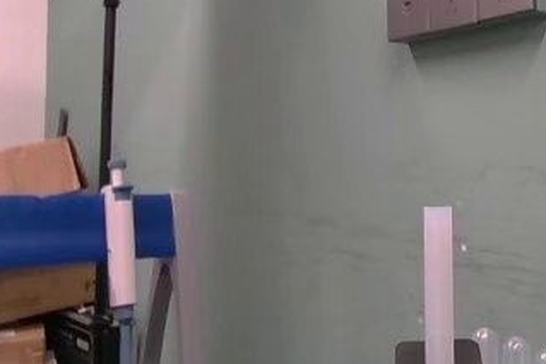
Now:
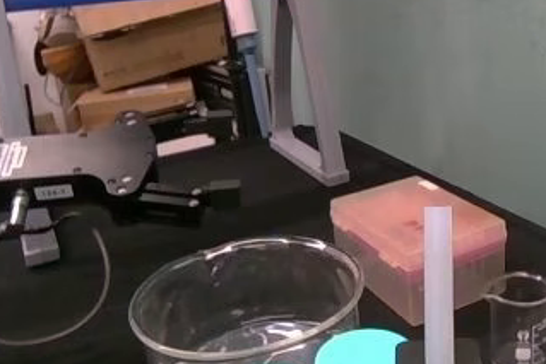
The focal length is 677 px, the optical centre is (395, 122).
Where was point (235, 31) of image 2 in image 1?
[114, 301]
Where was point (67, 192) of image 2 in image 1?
out of view
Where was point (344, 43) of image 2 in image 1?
[218, 299]
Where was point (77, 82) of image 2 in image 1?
out of view
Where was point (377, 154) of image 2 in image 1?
out of view
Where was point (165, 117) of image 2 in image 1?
out of view
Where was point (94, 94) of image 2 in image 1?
out of view
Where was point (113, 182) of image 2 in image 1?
out of view
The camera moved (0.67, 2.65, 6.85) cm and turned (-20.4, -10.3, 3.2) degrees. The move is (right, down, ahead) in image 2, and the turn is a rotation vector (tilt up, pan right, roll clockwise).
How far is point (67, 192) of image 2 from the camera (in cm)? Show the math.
Same point in image 1: out of view, so can't triangulate
Depth ≈ 40.1 cm
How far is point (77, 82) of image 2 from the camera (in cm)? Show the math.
Same point in image 1: out of view, so can't triangulate
Depth ≈ 218.1 cm
